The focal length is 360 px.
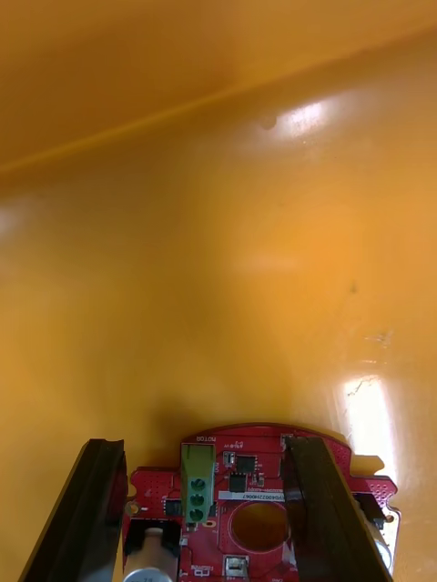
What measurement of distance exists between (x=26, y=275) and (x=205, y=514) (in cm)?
8.4

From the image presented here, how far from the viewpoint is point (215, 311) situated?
0.102 m

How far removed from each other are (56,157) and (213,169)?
4.0 cm

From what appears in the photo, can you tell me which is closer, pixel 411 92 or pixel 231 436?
pixel 411 92

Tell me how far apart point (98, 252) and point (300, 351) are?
0.064 m

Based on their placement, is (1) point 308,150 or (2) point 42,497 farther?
(2) point 42,497

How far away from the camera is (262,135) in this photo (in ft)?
0.286

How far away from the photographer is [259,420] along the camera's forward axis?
11.4cm

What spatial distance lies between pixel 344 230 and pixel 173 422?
0.255ft

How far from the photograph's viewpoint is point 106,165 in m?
0.090

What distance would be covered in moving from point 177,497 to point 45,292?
0.078 m

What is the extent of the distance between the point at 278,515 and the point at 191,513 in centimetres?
3.5

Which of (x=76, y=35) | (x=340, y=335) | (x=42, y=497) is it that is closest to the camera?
(x=76, y=35)

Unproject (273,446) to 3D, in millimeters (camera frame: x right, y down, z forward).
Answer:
(20, 52, 113)

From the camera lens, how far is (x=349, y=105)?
0.277ft

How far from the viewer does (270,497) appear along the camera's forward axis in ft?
0.382

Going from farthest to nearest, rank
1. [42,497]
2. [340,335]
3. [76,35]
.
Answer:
[42,497] → [340,335] → [76,35]

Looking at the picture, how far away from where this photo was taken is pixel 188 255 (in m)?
0.097

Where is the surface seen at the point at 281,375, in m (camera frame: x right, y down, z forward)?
(0.022, 0.028, 0.108)

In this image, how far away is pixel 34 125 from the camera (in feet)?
0.288

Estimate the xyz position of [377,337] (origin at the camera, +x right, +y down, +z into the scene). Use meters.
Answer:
(0.049, 0.016, 0.103)

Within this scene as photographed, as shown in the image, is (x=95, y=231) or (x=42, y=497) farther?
(x=42, y=497)

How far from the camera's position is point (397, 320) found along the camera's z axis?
10.1 centimetres
